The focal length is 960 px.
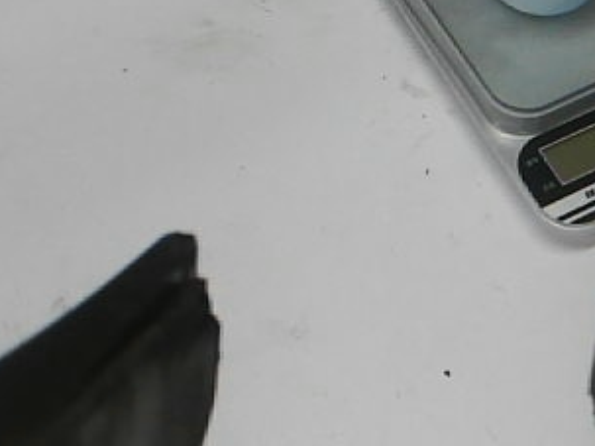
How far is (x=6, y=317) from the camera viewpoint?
17.27 inches

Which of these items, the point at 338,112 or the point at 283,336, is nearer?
the point at 283,336

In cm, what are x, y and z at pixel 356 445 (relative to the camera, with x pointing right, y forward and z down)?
(2.4, 39.6, 8.6)

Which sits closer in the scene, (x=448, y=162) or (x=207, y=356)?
(x=207, y=356)

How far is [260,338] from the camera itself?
0.42m

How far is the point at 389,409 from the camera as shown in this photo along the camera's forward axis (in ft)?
1.32

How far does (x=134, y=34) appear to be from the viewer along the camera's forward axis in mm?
508

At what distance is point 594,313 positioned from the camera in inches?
16.07

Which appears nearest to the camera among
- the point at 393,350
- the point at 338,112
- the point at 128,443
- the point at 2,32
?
the point at 128,443

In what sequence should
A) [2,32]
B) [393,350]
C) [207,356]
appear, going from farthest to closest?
[2,32] → [393,350] → [207,356]

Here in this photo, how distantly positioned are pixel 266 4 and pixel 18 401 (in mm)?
445

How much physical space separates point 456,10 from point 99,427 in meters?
0.39

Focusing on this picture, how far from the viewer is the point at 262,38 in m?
0.50

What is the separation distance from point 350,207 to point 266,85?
8.3 cm

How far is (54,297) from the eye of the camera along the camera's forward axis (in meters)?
0.44

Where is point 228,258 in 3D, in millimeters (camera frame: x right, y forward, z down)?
(-30, 441, 15)

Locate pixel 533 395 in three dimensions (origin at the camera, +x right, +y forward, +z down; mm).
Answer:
(96, 397, 70)

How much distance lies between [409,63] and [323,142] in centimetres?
6.3

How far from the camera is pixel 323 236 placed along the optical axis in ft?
1.45

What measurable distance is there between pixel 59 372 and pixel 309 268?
34.6 cm

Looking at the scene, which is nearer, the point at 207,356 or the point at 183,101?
the point at 207,356

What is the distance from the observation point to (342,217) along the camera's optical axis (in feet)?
1.46
